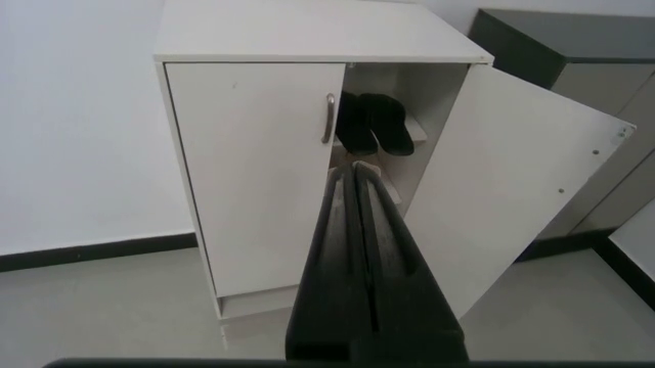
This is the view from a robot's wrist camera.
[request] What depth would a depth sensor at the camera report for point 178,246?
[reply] approx. 120.9 cm
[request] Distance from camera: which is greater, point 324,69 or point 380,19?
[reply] point 380,19
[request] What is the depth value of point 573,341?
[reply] approx. 119.1 cm
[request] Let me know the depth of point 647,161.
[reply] approx. 105.5 cm
